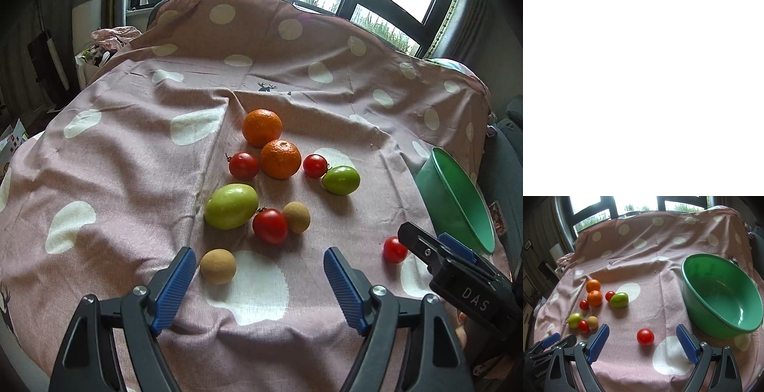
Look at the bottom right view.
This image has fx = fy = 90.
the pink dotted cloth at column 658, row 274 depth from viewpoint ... 25 centimetres
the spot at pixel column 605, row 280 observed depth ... 28 centimetres
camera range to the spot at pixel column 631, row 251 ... 39 centimetres
